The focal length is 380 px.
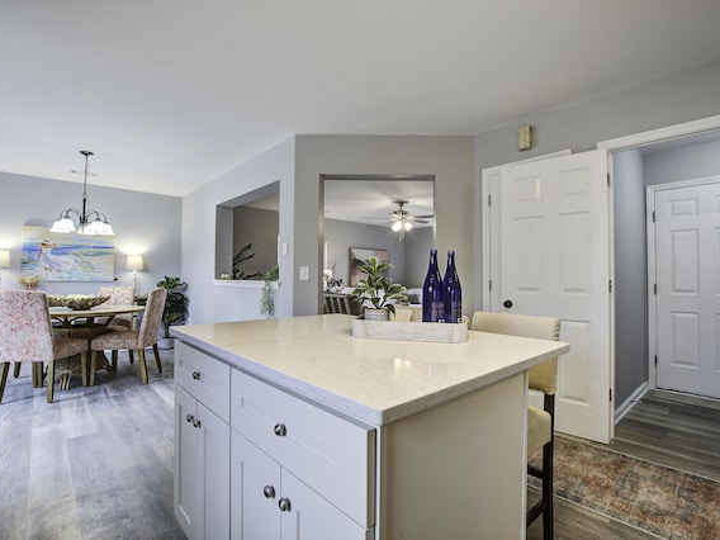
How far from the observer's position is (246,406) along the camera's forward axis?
115 centimetres

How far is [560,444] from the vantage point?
249 centimetres

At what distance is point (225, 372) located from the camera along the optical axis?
49.8 inches

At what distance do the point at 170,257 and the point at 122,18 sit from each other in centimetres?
465

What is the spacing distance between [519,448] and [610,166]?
7.41ft

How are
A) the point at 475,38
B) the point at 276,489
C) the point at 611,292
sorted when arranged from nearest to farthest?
the point at 276,489
the point at 475,38
the point at 611,292

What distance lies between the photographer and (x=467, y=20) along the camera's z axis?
1.88m

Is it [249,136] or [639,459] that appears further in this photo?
[249,136]

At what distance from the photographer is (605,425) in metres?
2.48

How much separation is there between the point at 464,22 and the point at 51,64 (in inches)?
95.5

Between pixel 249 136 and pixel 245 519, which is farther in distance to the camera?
pixel 249 136

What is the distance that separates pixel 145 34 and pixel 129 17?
0.47 ft

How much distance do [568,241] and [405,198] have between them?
354cm

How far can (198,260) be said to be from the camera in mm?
5606

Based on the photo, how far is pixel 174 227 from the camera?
6.15 metres

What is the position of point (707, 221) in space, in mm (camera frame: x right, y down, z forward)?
(3246, -455, 3392)

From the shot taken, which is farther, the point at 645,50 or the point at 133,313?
the point at 133,313

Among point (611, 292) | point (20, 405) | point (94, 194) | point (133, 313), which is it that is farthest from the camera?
point (94, 194)

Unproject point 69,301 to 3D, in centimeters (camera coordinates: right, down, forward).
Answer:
(-286, 31, 386)

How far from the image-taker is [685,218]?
3.51 m

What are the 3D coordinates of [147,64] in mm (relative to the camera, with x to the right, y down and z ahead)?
(-1283, -1249, 2357)

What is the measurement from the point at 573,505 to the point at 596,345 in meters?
1.10

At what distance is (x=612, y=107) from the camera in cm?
254
